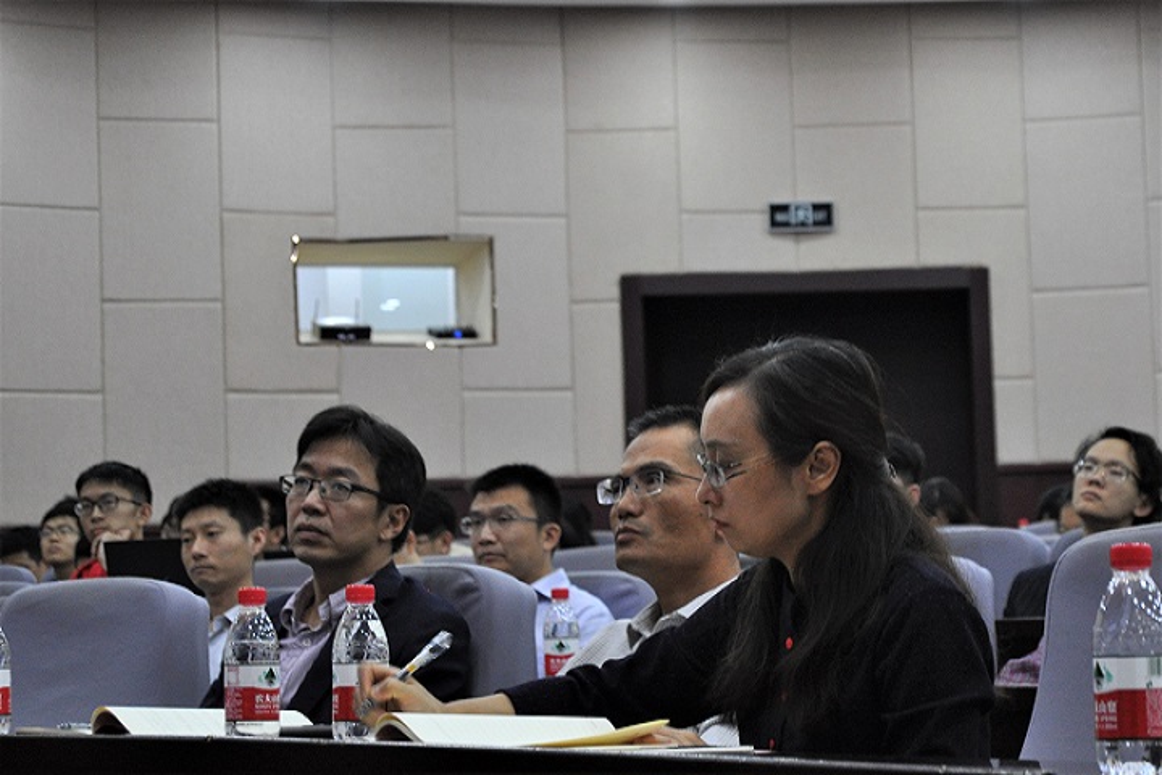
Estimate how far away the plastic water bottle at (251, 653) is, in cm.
290.0
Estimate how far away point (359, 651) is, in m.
2.82
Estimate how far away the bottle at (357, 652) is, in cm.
285.0
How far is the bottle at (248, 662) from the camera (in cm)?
290.0
